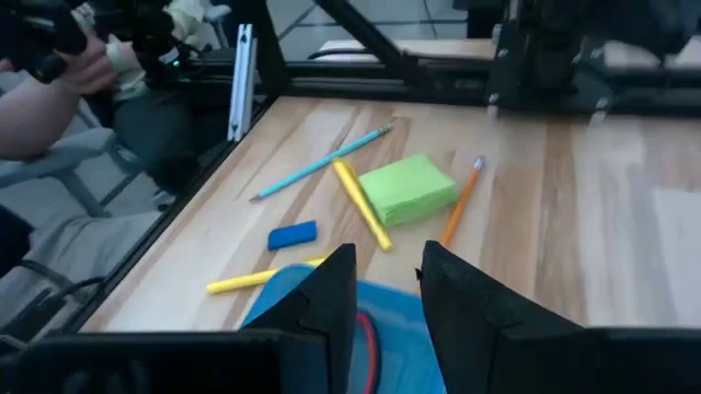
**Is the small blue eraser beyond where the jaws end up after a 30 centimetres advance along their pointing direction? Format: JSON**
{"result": false}

